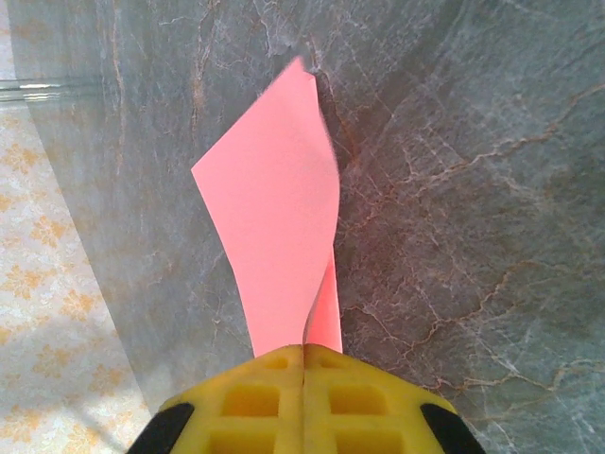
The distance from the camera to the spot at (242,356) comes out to 23.6 cm.
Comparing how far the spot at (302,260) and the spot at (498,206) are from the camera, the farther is the spot at (302,260).
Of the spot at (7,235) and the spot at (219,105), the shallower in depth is the spot at (219,105).
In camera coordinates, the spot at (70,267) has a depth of 64.8 cm.
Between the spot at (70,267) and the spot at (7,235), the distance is 10.7 cm.
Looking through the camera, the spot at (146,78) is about 21.9 cm away.
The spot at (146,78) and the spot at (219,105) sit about 8.2 cm from each other.
